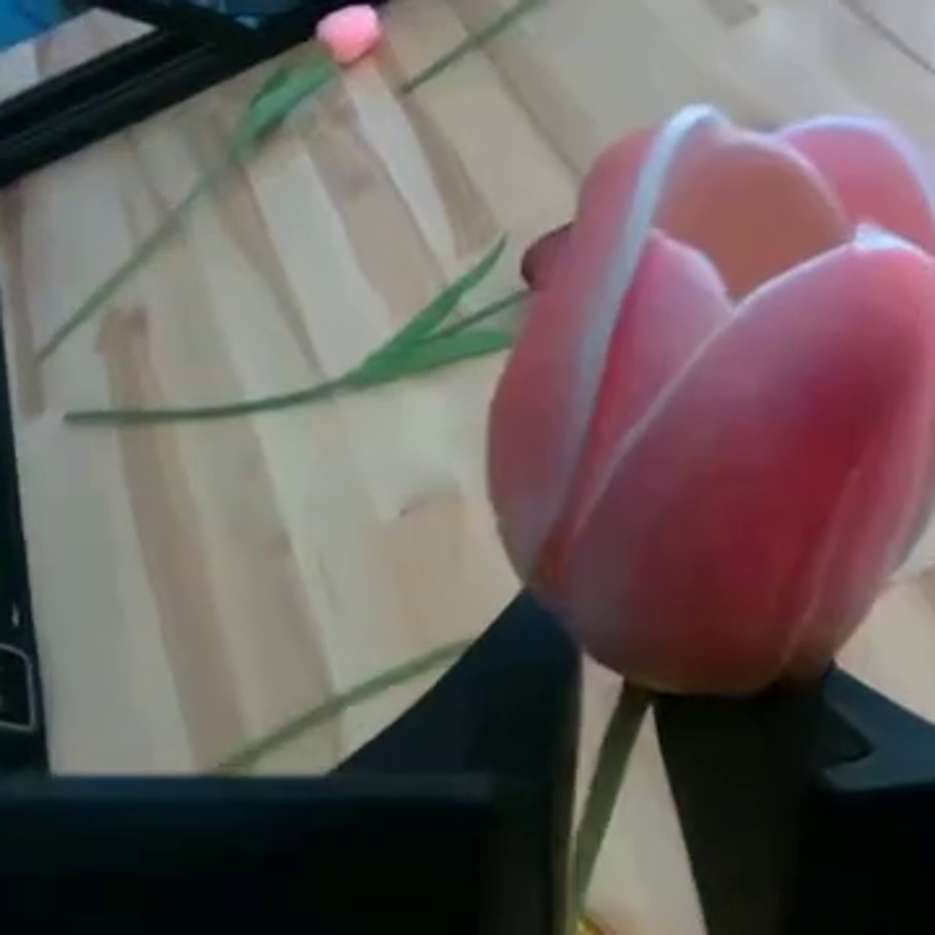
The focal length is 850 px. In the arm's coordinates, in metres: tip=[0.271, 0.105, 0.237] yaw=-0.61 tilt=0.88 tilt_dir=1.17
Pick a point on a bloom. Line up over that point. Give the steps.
Bloom: pixel (725, 401)
Going straight down, the gripper lands at: (631, 606)
Error right in the picture: about 0.014 m
Error up in the picture: about 0.003 m
Picture right, in the arm's axes = (cos(yaw), sin(yaw)) = (cos(-0.61), sin(-0.61)) = (0.820, -0.573)
Picture up, in the arm's axes = (-sin(yaw), cos(yaw)) = (0.573, 0.820)
Move = error right * picture right + error up * picture up = 0.014 * (0.820, -0.573) + 0.003 * (0.573, 0.820) = (0.013, -0.006) m
Goal = tip + move = (0.271, 0.105) + (0.013, -0.006) = (0.284, 0.099) m
Distance to move = sqrt(0.013^2 + (-0.006)^2) = 0.014 m
Lined up already (within 0.02 m)? 0.014 < 0.02, so yes
